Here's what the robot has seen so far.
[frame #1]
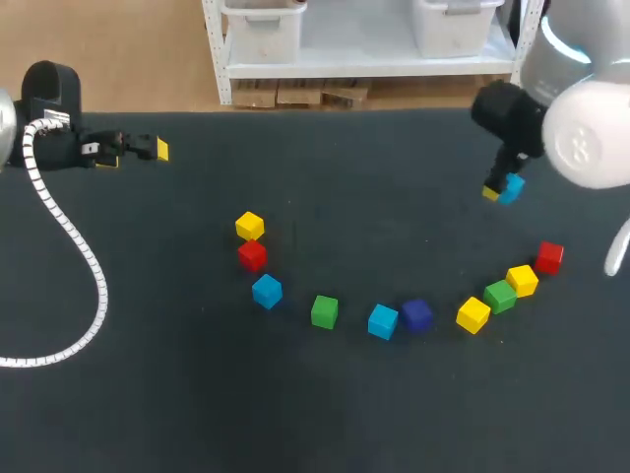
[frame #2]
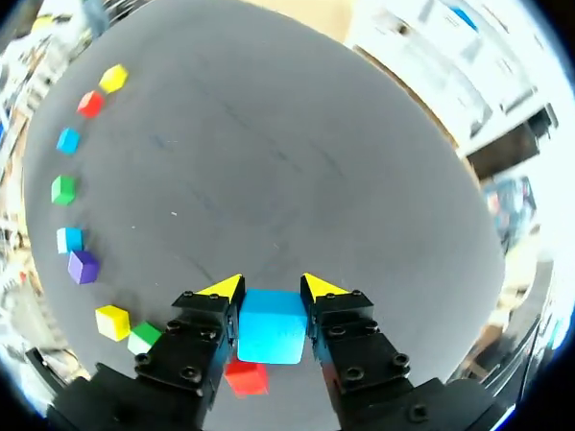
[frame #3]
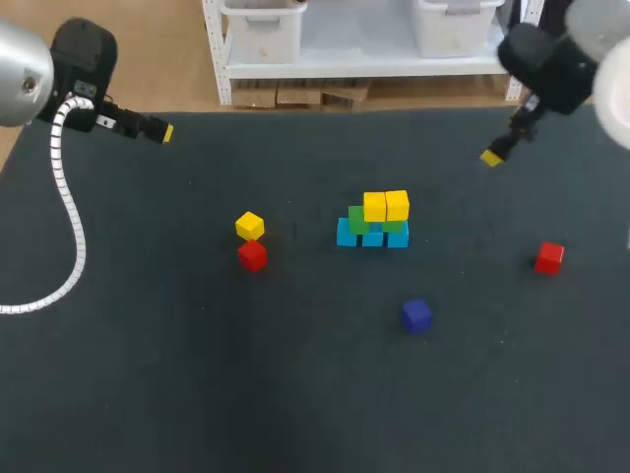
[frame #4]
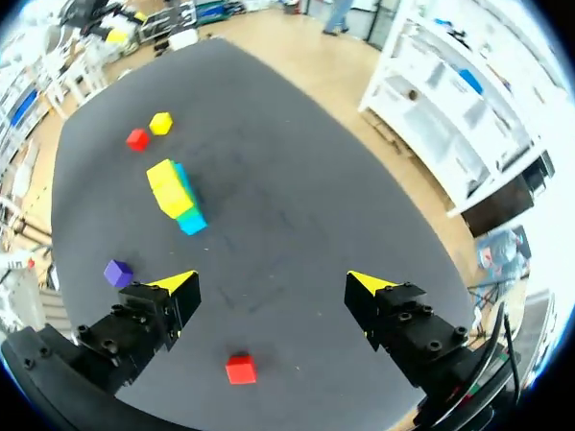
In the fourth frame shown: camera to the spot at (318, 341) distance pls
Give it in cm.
It's 23 centimeters away.
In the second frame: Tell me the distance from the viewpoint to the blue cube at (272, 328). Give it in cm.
Around 8 centimeters.
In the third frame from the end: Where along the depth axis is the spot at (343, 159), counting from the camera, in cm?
It's roughly 19 centimeters from the lens.
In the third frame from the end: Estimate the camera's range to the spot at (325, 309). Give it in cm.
Roughly 7 centimeters from the viewpoint.
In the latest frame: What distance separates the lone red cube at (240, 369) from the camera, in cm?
The depth is 19 centimeters.
